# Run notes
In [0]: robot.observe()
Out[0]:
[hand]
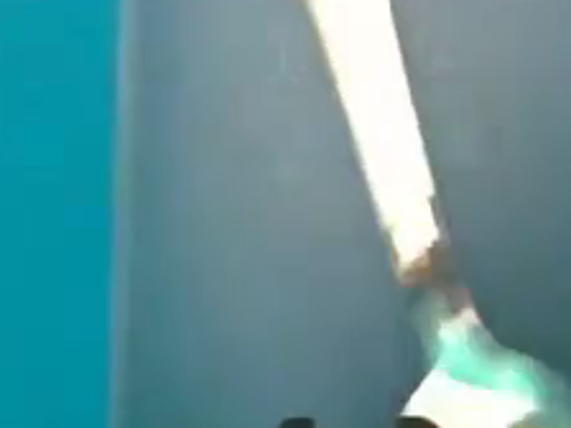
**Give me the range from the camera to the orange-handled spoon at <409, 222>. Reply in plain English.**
The depth is 0.136 meters.

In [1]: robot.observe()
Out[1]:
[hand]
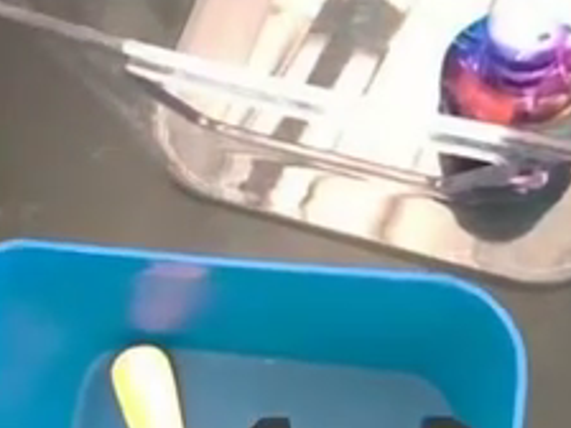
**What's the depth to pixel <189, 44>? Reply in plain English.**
Estimated at 0.283 meters.

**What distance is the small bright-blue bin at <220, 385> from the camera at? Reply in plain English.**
Around 0.239 meters.

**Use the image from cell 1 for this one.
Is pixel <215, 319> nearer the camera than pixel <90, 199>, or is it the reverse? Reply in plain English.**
Pixel <215, 319> is nearer.

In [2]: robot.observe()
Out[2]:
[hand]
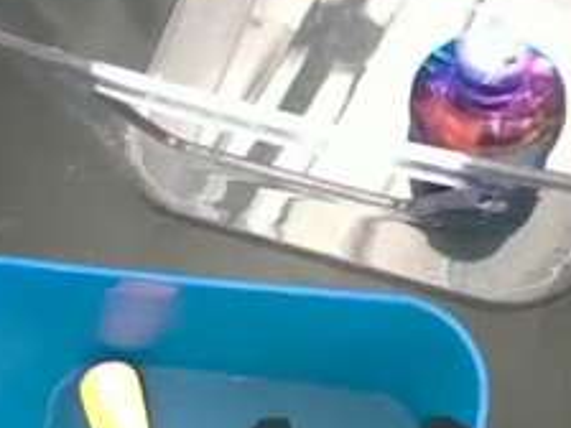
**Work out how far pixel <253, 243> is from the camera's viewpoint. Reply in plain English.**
It's about 0.257 meters away.

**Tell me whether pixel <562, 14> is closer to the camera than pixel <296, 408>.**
no

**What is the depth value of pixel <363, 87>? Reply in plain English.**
Estimated at 0.272 meters.

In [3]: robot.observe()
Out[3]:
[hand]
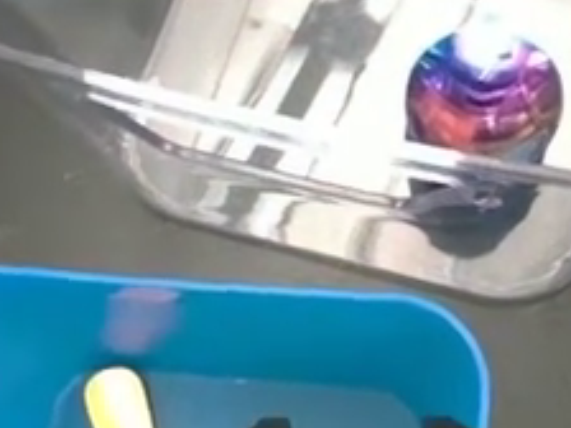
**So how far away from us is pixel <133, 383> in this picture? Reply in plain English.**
Estimated at 0.238 meters.

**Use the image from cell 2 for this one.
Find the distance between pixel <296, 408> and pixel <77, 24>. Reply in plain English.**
roughly 0.155 meters

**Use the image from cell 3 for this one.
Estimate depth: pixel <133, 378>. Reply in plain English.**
Approximately 0.239 meters.

